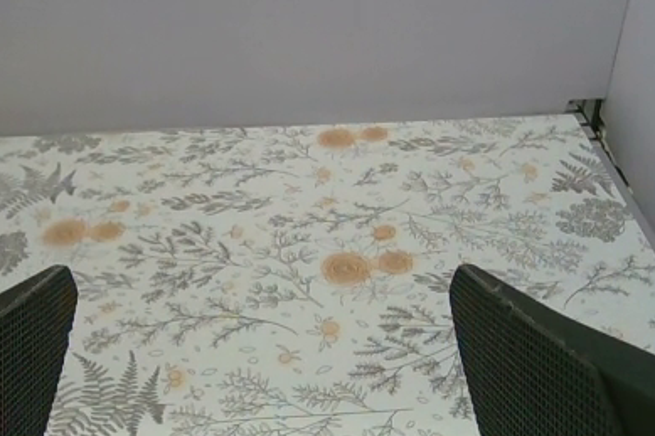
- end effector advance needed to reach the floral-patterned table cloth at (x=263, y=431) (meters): 0.074
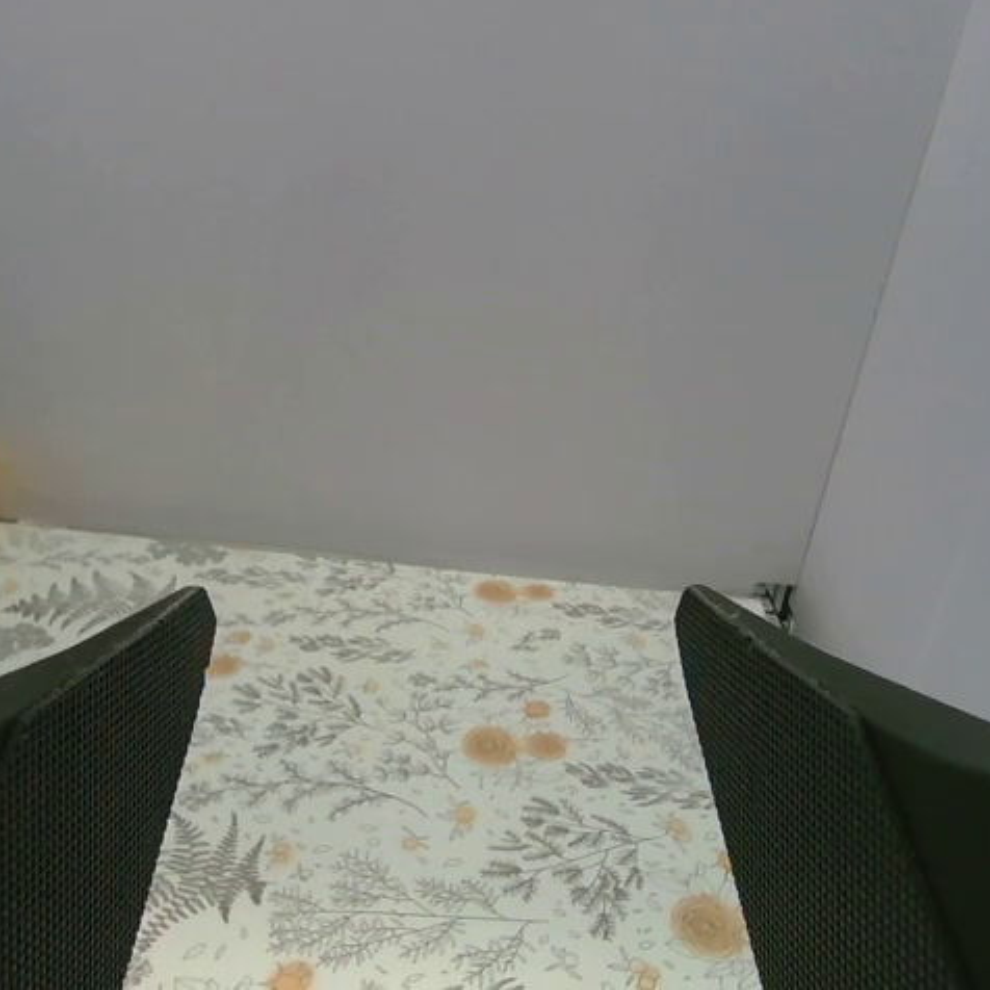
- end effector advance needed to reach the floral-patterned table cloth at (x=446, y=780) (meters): 0.128
